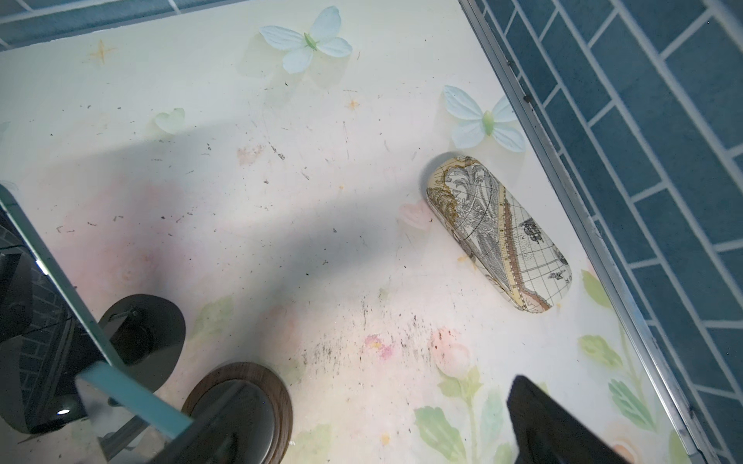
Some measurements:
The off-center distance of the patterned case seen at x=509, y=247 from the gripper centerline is 0.121 metres right.
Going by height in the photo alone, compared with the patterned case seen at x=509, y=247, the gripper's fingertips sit lower.
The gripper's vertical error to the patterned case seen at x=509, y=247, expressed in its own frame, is 0.022 metres down.
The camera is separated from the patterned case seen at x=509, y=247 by 0.236 metres.
